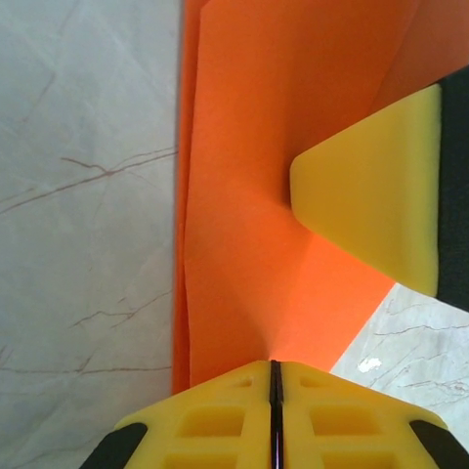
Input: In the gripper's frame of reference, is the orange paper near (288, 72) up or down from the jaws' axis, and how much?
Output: Up 2.7 in
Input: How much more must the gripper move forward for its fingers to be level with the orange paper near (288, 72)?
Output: 1.0 in
